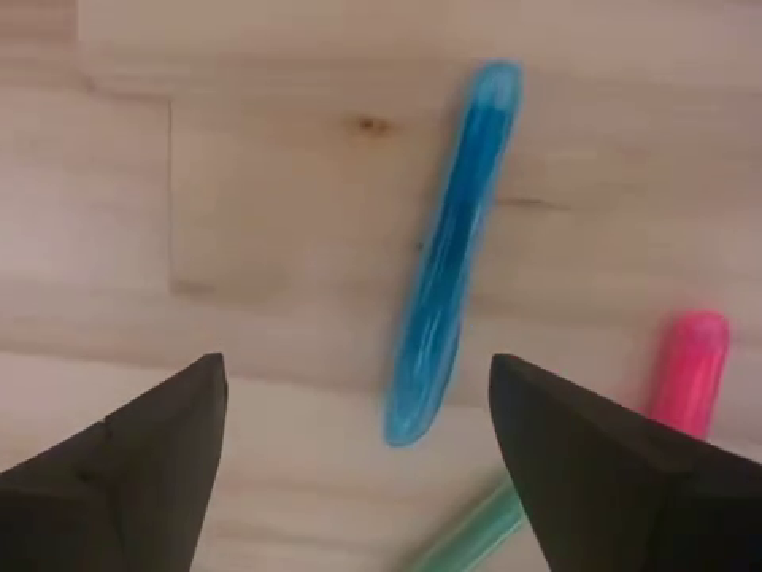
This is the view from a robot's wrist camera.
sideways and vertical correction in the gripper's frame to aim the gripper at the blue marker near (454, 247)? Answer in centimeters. right 2.1 cm and up 2.5 cm
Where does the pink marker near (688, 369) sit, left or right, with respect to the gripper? right
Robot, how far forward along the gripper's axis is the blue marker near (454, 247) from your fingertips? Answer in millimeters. 13 mm
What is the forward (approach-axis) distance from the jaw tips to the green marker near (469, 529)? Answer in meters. 0.014 m
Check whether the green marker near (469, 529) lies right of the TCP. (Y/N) Y
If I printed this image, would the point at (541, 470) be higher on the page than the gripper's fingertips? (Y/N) N
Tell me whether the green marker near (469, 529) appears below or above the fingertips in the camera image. below
